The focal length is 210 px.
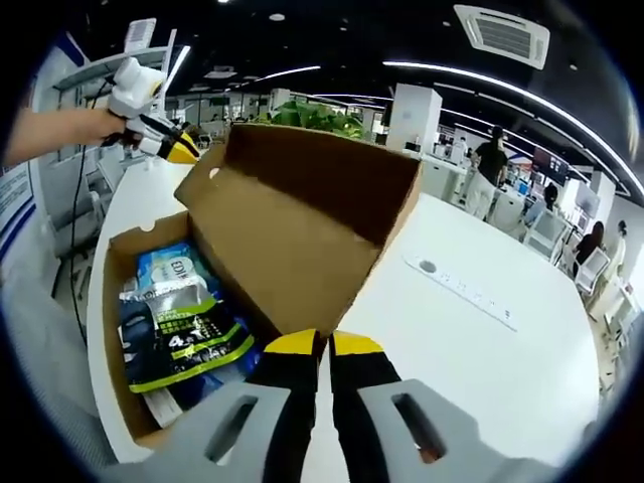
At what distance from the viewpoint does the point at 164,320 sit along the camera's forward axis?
0.501 ft

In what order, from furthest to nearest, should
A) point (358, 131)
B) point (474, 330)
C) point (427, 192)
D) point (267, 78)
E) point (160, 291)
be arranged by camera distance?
point (267, 78), point (427, 192), point (358, 131), point (474, 330), point (160, 291)

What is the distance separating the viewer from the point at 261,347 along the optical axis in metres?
0.167

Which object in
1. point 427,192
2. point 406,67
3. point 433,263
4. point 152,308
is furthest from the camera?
point 406,67

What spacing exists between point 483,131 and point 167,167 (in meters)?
7.097

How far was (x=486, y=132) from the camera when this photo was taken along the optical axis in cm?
425.5

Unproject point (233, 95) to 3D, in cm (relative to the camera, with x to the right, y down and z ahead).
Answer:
(-281.4, -450.7, 514.2)

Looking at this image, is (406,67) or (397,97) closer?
(406,67)

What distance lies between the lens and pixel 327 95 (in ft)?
18.478

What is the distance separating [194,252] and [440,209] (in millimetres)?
806

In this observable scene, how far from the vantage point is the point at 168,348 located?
12.3cm

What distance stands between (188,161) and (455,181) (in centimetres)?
347.2

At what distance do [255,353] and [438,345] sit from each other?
0.241 m

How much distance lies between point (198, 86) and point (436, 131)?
7.103 metres

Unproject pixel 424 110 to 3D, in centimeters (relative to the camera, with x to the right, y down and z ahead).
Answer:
(253.6, -321.2, 418.5)

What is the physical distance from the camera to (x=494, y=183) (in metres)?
1.788

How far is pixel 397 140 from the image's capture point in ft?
16.200

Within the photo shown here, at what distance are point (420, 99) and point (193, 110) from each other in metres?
6.421

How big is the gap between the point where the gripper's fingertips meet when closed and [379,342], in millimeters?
155

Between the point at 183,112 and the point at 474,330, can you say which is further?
the point at 183,112

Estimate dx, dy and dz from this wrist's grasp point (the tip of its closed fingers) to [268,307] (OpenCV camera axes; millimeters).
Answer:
(-57, 3, 38)

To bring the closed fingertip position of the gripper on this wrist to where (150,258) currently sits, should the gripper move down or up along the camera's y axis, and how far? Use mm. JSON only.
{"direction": "up", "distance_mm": 23}

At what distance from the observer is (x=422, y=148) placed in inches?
180.11

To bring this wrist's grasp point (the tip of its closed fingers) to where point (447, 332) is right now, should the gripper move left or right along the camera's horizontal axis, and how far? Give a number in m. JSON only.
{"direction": "right", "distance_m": 0.177}

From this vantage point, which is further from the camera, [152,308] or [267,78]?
[267,78]

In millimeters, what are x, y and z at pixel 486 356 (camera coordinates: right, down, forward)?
(248, 181, 211)

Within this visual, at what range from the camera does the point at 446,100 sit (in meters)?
4.375
